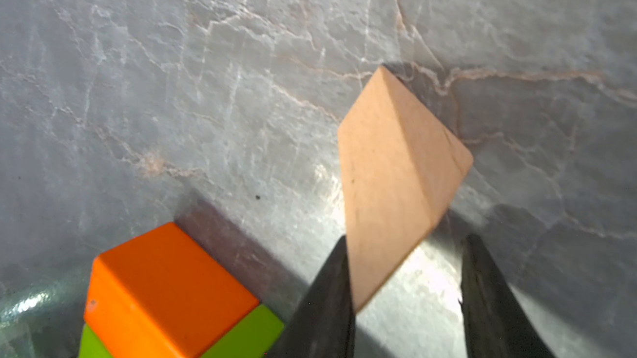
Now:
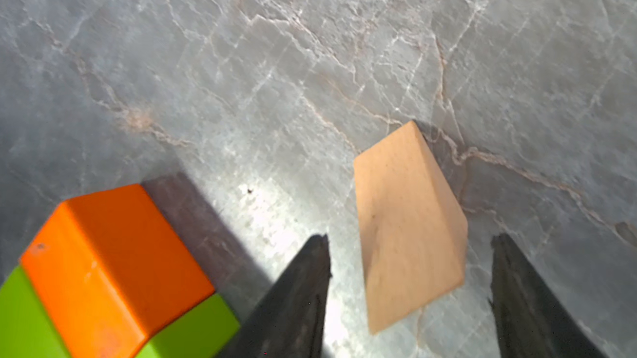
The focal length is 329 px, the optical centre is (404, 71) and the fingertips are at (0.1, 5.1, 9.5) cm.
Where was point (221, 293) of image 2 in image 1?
[265, 303]
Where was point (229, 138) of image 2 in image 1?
[226, 152]
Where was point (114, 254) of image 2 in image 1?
[149, 293]
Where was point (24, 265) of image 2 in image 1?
[88, 322]
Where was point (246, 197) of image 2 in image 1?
[257, 203]
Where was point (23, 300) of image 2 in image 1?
[97, 352]
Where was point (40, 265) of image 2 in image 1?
[98, 318]
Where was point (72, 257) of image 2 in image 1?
[116, 305]
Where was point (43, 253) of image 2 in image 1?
[96, 307]
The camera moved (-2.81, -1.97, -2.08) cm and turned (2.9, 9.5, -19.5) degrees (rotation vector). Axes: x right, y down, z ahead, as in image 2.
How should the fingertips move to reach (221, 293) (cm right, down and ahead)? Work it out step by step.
Match in image 1: (265, 303)
Lens distortion: small
Corrected for the turn = (265, 303) rotated by (-2.9, -9.5, 19.5) degrees = (102, 277)
Shift in x = 102 - 221 = -119 px
Pixels from centre = 102 - 404 = -302 px
Depth = (focal length * move right - pixels from centre * move ahead) / shift = (329 * (-2.81) - (-302) * (-2.08)) / (-119) = (-924.49 - 628.16) / (-119) = -1552.65 / (-119) = 13.0 cm
Right of the camera ≈ -7.3 cm
Down from the camera ≈ 8.2 cm
Offset = (right, down, depth) - fingertips = (-7.3, 8.2, 13.0) - (0.1, 5.1, 9.5) = (-7.4, 3.1, 3.5) cm
If I closed now, would that point be between the fingertips? no
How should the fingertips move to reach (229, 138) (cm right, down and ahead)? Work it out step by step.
Match in image 1: (226, 152)
Lens distortion: small
Corrected for the turn = (226, 152) rotated by (-2.9, -9.5, 19.5) degrees = (123, 98)
Shift in x = 123 - 229 = -106 px
Pixels from centre = 123 - 404 = -281 px
Depth = (focal length * move right - pixels from centre * move ahead) / shift = (329 * (-2.81) - (-281) * (-2.08)) / (-106) = (-924.49 - 584.48) / (-106) = -1508.97 / (-106) = 14.2 cm
Right of the camera ≈ -7.6 cm
Down from the camera ≈ 2.7 cm
Offset = (right, down, depth) - fingertips = (-7.6, 2.7, 14.2) - (0.1, 5.1, 9.5) = (-7.7, -2.4, 4.7) cm
If I closed now, would that point be between the fingertips? no
